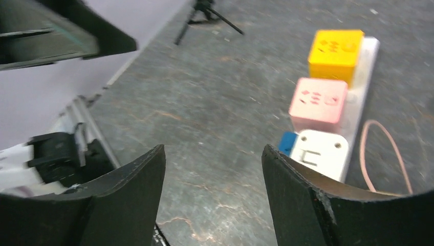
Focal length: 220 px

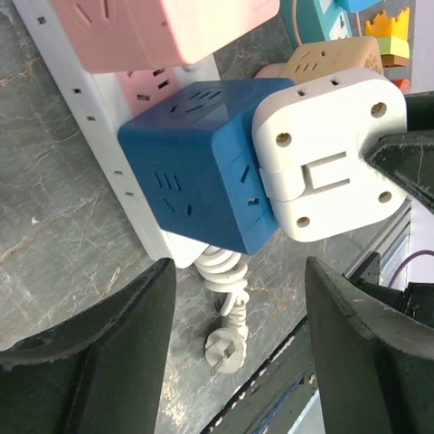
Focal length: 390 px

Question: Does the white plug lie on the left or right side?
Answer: right

